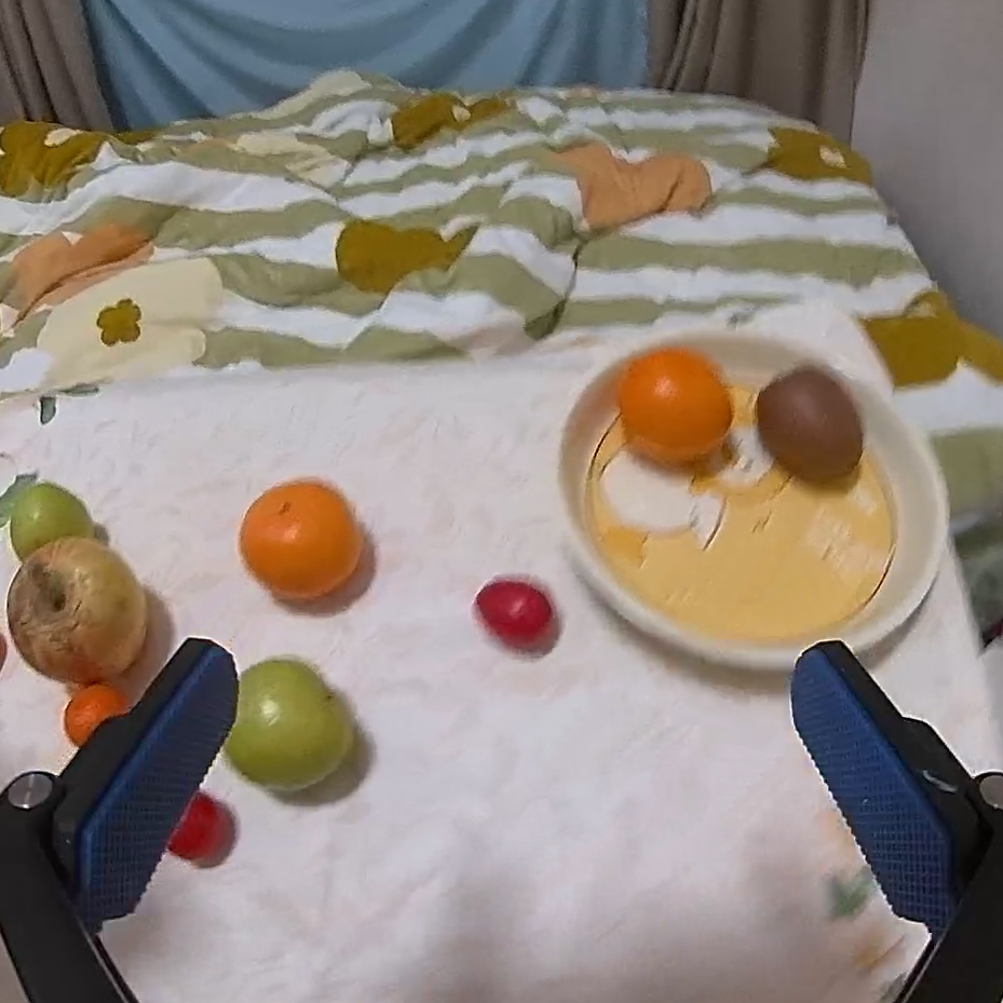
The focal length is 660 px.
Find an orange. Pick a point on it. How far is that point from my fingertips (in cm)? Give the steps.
Where the fingertips would meet: pixel (516, 644), depth ≈ 12.9 cm
Orange: pixel (675, 403), depth ≈ 30.7 cm
Forward = object depth − fingertip depth = 30.7 − 12.9 = 17.8 cm
Right of the fingertips ≈ 7.7 cm
Down from the fingertips ≈ -6.4 cm
Distance = √(forward² + right² + down²) = √(17.8² + 7.7² + (-6.4)²) = 20.4 cm
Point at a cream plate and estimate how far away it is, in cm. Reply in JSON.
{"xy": [920, 555], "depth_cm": 26.6}
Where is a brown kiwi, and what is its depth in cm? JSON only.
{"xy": [809, 420], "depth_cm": 30.5}
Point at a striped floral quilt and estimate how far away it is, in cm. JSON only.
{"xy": [400, 242], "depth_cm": 75.8}
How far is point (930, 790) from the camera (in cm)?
6.2
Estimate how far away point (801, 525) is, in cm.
30.9
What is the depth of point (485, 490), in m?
0.34
